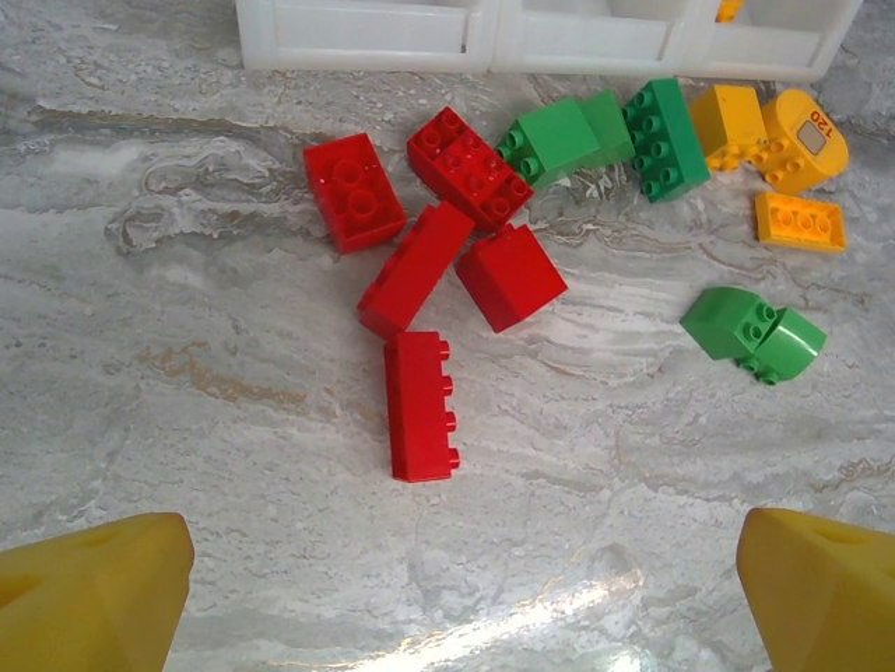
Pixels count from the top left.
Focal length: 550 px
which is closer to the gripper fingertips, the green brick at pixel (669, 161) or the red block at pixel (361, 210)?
red block
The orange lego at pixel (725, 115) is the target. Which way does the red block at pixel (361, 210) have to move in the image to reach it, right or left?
right
